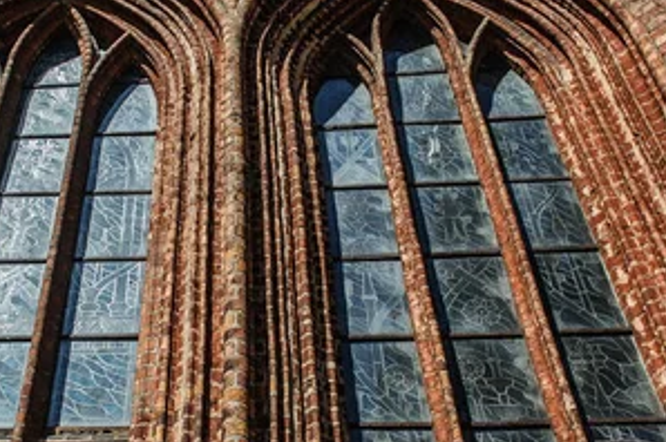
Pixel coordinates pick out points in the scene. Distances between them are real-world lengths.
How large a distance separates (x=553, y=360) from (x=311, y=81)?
286cm

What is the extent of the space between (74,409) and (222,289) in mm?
1045

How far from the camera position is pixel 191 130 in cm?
607

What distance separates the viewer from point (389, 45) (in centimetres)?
736

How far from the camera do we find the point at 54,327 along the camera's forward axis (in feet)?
16.6

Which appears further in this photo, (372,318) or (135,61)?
(135,61)

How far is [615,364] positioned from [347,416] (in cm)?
158

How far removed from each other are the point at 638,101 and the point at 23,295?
4.15 metres

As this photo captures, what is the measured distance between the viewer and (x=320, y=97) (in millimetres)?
6884

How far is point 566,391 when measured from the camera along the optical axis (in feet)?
16.2

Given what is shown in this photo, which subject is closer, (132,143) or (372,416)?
(372,416)

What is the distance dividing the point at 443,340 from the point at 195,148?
199 centimetres

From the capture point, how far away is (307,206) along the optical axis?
5.75m

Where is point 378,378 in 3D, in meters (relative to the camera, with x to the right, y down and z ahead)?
(0.25, 0.87, 5.01)

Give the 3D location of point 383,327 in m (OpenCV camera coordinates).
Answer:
(0.29, 0.62, 5.28)

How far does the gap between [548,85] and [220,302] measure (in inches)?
131

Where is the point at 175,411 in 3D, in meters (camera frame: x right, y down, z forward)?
(-0.78, 0.95, 4.40)

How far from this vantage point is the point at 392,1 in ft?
24.7

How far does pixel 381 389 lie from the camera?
4952 millimetres

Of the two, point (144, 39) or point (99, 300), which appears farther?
point (144, 39)

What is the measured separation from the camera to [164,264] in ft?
17.1
